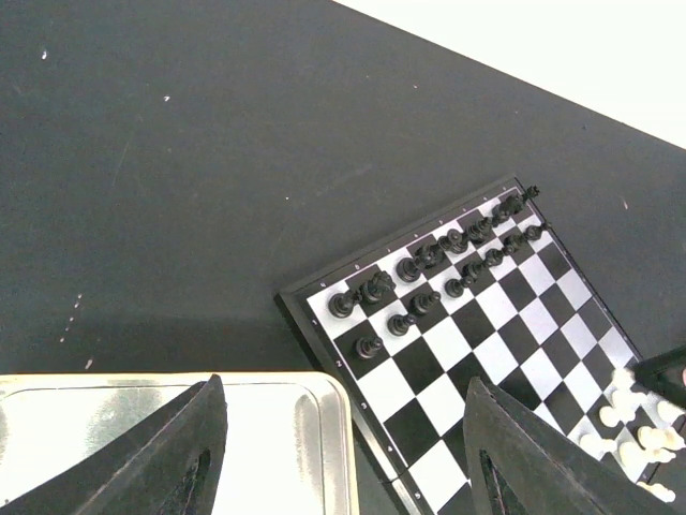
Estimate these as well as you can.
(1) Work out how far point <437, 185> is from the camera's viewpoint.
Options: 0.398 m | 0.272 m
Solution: 0.398 m
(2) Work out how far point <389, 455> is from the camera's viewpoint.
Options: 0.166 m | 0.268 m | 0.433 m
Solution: 0.268 m
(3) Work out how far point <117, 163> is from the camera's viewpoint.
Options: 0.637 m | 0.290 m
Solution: 0.290 m
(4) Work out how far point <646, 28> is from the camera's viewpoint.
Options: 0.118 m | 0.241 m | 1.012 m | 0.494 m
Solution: 0.494 m
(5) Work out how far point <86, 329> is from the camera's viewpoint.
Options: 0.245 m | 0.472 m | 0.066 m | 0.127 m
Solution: 0.245 m
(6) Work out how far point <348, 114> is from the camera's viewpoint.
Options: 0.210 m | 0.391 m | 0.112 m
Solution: 0.391 m
